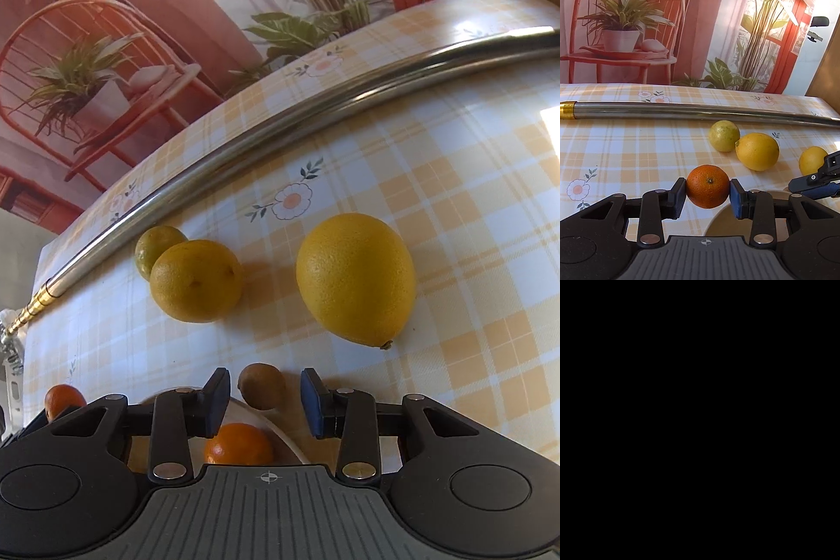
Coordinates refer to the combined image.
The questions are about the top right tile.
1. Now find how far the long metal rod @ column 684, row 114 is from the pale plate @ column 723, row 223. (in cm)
19.3 centimetres.
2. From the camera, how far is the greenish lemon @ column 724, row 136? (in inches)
10.8 inches.
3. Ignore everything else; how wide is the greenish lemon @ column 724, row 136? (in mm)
47 millimetres.
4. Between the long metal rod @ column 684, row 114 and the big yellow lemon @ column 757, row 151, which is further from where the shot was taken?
The long metal rod.
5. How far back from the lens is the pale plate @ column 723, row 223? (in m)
0.184 metres.
